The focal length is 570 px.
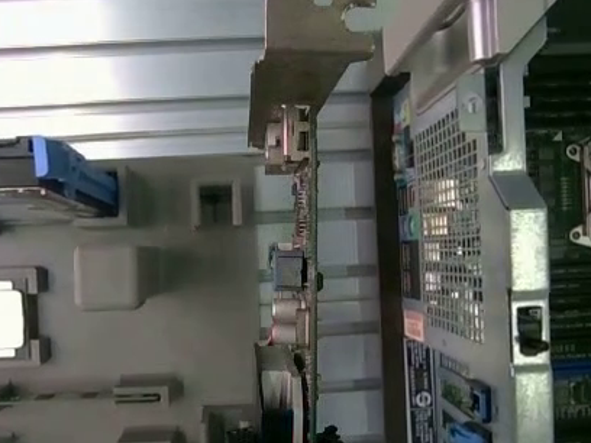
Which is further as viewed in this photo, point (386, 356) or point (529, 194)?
point (386, 356)

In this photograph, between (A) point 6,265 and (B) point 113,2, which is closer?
(A) point 6,265

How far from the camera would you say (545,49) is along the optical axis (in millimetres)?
388

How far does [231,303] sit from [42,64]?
0.21 metres

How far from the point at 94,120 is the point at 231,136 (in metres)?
0.09

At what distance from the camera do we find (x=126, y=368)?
373 mm

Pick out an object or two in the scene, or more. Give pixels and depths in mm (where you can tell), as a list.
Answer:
- case wall (455,210): 289 mm
- gpu (293,256)

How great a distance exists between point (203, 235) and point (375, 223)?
0.12 metres

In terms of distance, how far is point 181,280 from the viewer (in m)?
0.38

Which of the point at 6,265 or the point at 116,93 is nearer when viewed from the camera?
the point at 6,265

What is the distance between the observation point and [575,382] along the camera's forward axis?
1.267 feet

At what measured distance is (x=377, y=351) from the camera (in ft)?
1.29

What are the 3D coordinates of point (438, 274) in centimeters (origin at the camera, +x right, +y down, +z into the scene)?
(7.7, 2.9, 31.5)

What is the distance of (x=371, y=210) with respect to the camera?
40.0cm

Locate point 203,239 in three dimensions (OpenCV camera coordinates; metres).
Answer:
(-0.062, 0.013, 0.384)

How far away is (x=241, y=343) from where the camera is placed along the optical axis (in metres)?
0.38

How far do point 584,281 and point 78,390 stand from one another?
13.66 inches

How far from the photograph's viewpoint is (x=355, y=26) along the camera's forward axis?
407 mm
